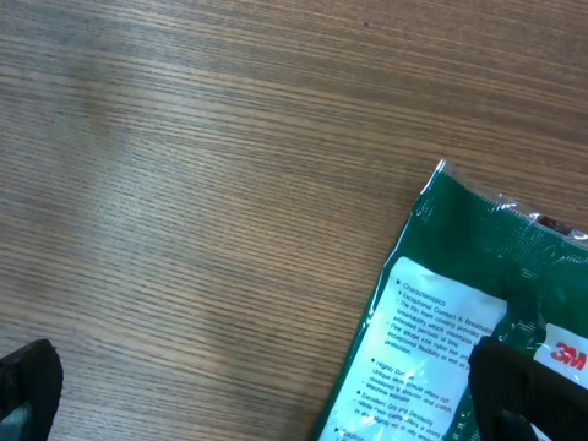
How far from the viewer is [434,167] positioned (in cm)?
18.7

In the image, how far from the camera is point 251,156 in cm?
18.0

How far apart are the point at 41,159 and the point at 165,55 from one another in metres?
0.07

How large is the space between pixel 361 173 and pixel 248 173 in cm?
5.2

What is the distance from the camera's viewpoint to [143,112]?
0.18 m

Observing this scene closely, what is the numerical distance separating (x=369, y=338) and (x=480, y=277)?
0.184 feet

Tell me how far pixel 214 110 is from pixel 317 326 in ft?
0.36

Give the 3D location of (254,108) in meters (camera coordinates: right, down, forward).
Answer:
(-0.018, -0.051, 0.180)

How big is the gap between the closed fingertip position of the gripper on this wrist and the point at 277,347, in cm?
9.1

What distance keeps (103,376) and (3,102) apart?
0.13m

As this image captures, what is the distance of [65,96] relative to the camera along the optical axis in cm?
17.3

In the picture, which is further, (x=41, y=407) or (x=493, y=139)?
(x=493, y=139)

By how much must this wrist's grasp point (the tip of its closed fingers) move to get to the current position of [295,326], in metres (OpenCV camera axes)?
(0.008, 0.014, 0.088)

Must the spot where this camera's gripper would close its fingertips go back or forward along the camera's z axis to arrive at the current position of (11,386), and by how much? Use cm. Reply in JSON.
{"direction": "back", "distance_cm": 2.3}

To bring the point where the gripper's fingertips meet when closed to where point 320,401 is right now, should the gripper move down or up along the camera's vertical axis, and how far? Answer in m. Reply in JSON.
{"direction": "down", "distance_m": 0.050}

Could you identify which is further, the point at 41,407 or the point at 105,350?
the point at 105,350

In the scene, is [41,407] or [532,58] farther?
[532,58]

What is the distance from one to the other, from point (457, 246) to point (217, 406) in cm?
13.0

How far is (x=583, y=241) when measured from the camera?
190mm

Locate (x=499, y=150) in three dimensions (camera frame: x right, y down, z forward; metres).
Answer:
(0.094, -0.032, 0.189)

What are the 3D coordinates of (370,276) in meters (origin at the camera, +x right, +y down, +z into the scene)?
(0.035, 0.026, 0.185)

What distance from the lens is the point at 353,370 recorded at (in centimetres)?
17.3

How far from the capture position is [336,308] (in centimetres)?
18.4

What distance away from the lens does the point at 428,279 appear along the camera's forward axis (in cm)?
17.7

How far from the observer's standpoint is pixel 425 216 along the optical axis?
182 millimetres
